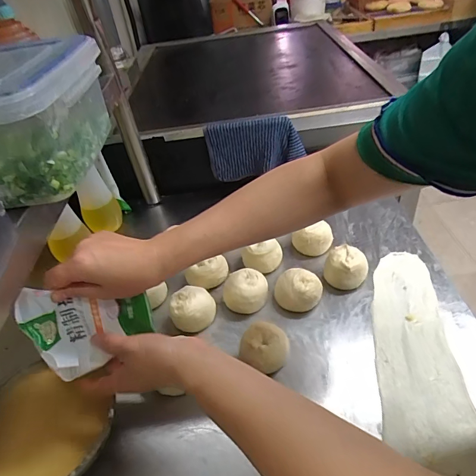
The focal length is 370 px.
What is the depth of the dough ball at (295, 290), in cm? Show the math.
Edges: (274, 289), (323, 289)
Real size ≈ 7.7 cm
Size in pixels = 323 − 274 = 49 px
Depth = focal length × real size ÷ size in pixels = 370 × 7.7 ÷ 49 = 58.1 cm
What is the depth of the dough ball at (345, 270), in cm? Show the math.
Edges: (345, 244), (345, 291)
Real size ≈ 7.7 cm
Size in pixels = 291 − 244 = 47 px
Depth = focal length × real size ÷ size in pixels = 370 × 7.7 ÷ 47 = 60.6 cm
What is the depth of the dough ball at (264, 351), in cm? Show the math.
Edges: (242, 334), (286, 360)
Real size ≈ 6.9 cm
Size in pixels = √((286 − 242)² + (360 − 334)²) = 51 px
Depth = focal length × real size ÷ size in pixels = 370 × 6.9 ÷ 51 = 50.1 cm
